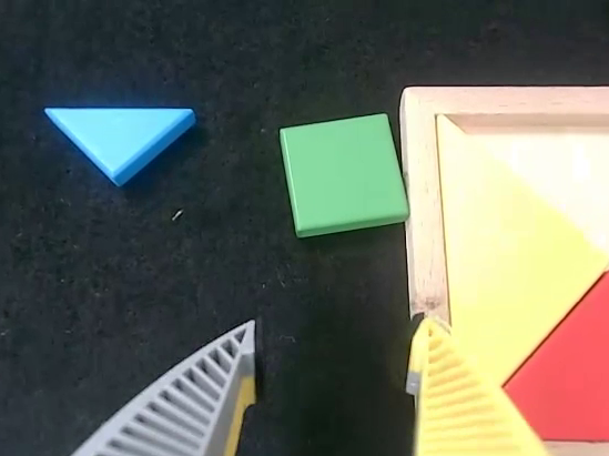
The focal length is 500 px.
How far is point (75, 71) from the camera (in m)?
0.173
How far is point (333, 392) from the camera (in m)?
0.148
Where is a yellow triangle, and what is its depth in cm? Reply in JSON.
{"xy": [511, 277], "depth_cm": 14.5}
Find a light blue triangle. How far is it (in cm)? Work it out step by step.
Pixel: (120, 132)
Edge pixels: (120, 108), (120, 185)
Size in the image = 185 - 108 = 77 px
Real size ≈ 2.5 cm
Depth = focal length · real size / size in the image = 500 · 2.5 / 77 = 16.2 cm
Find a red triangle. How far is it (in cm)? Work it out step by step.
Pixel: (600, 355)
Edge pixels: (579, 301), (579, 441)
Size in the image = 441 - 301 = 140 px
Real size ≈ 3.9 cm
Depth = focal length · real size / size in the image = 500 · 3.9 / 140 = 13.9 cm
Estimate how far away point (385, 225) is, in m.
0.160
